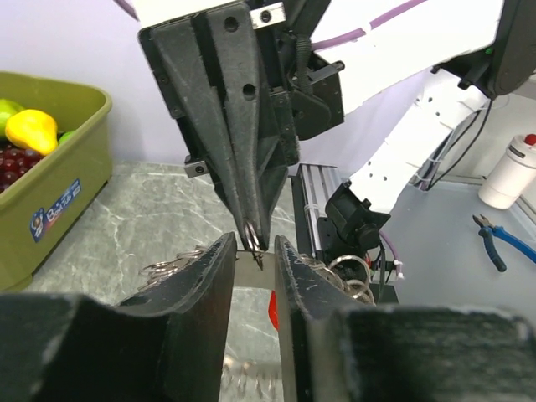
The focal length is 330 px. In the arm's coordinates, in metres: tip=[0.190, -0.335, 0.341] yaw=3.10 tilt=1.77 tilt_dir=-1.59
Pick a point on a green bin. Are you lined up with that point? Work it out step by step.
Green bin: at (45, 201)
Spot straight below the gripper: (253, 244)
Gap right in the picture ~ -0.280 m
Gap up in the picture ~ 0.236 m
Picture right, in the arm's axes = (cos(yaw), sin(yaw)) = (cos(3.10), sin(3.10)) = (-0.999, 0.042)
Picture up, in the arm's axes = (-sin(yaw), cos(yaw)) = (-0.042, -0.999)
Move = gap right * picture right + gap up * picture up = -0.280 * (-0.999, 0.042) + 0.236 * (-0.042, -0.999) = (0.270, -0.248) m
Goal = tip + move = (0.190, -0.335) + (0.270, -0.248) = (0.460, -0.583) m
Distance to move = sqrt(0.270**2 + (-0.248)**2) = 0.367 m
Lined up (within 0.02 m)? 0.367 >= 0.02, so no
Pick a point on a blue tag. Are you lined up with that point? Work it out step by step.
Blue tag: at (43, 218)
Spot straight below the gripper: (253, 244)
Gap right in the picture ~ -0.284 m
Gap up in the picture ~ 0.225 m
Picture right, in the arm's axes = (cos(yaw), sin(yaw)) = (cos(3.10), sin(3.10)) = (-0.999, 0.042)
Picture up, in the arm's axes = (-sin(yaw), cos(yaw)) = (-0.042, -0.999)
Move = gap right * picture right + gap up * picture up = -0.284 * (-0.999, 0.042) + 0.225 * (-0.042, -0.999) = (0.274, -0.237) m
Goal = tip + move = (0.190, -0.335) + (0.274, -0.237) = (0.464, -0.572) m
Distance to move = sqrt(0.274**2 + (-0.237)**2) = 0.362 m
Lined up (within 0.02 m)? 0.362 >= 0.02, so no
